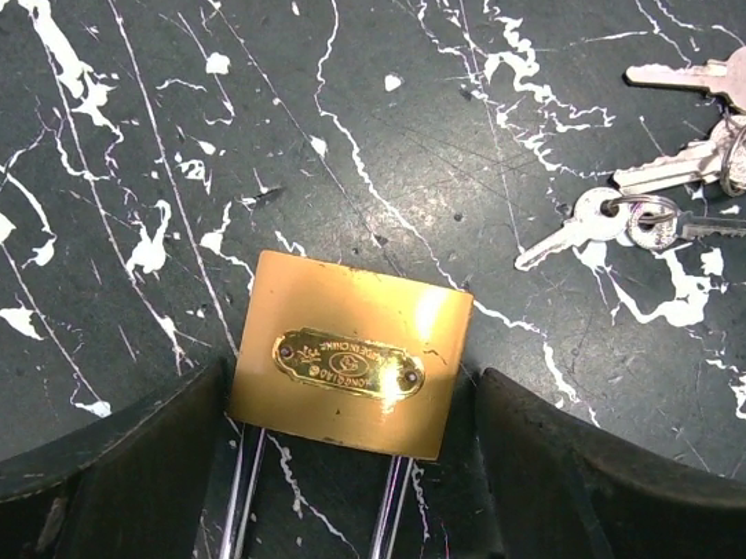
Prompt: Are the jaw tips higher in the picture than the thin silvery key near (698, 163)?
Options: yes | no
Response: no

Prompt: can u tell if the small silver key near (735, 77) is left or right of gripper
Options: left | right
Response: right

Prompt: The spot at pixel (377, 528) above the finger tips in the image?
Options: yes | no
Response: no

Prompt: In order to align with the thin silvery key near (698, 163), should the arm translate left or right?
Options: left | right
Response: right

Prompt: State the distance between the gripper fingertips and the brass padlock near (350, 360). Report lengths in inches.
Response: 0.6 in

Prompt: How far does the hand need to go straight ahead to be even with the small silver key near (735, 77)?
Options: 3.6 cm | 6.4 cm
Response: 6.4 cm

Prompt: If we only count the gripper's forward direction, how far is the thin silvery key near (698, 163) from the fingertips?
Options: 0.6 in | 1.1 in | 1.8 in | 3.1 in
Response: 1.8 in

